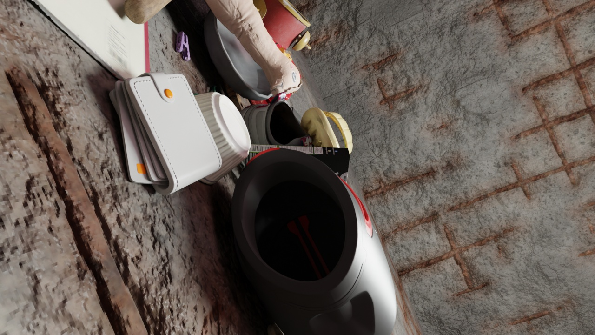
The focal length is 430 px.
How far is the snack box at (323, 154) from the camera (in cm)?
62.5
